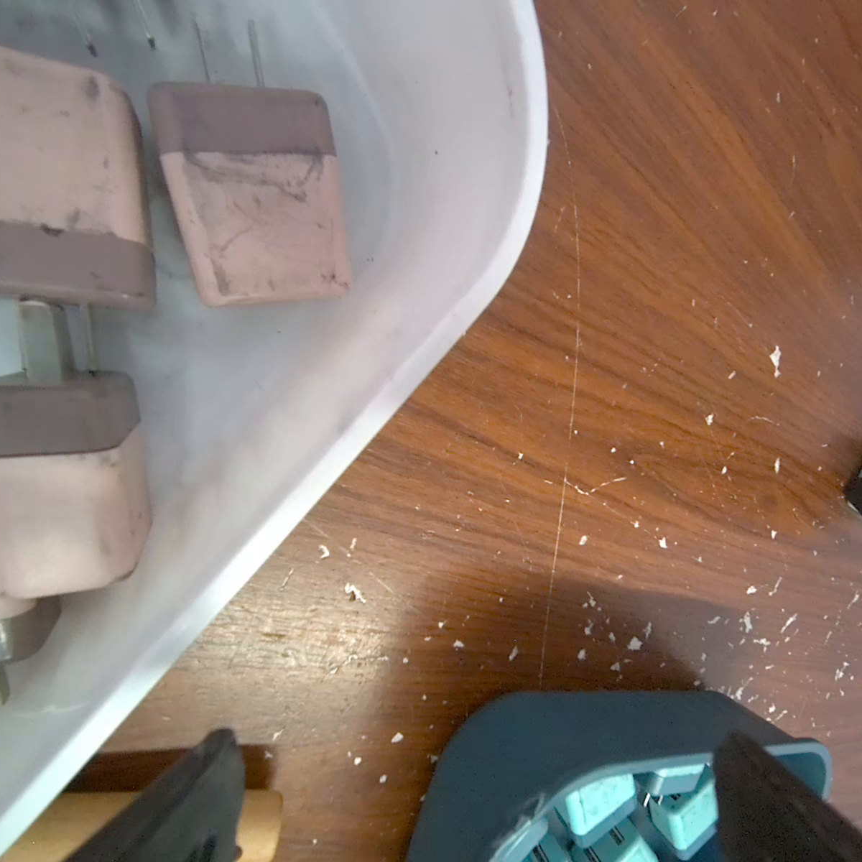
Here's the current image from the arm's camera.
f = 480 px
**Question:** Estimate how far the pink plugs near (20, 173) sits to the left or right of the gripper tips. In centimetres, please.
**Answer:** Should be 9.4 centimetres to the left.

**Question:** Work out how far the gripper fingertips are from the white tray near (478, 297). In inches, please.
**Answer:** That's about 3.4 inches.

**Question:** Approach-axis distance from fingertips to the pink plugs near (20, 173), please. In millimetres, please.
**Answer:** It's 52 millimetres.

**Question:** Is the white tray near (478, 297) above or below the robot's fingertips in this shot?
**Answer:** In the shot, the white tray near (478, 297) is above the robot's fingertips.

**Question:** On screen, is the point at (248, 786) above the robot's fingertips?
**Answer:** No.

